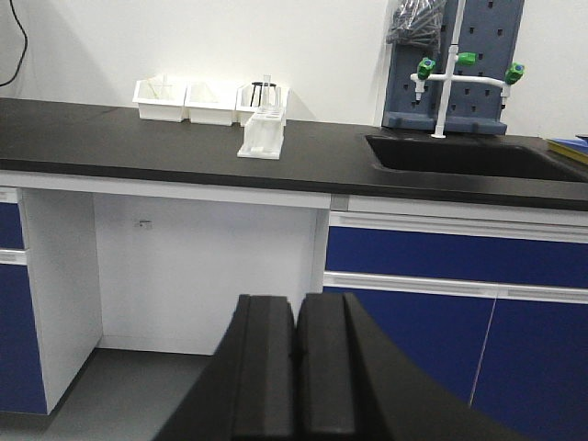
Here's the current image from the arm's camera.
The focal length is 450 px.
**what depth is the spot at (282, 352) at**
0.087 m

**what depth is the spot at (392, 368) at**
0.081 m

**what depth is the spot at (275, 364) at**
0.083 m

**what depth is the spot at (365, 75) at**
1.568 m

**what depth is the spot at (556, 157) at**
1.290 m

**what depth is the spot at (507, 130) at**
1.638 m

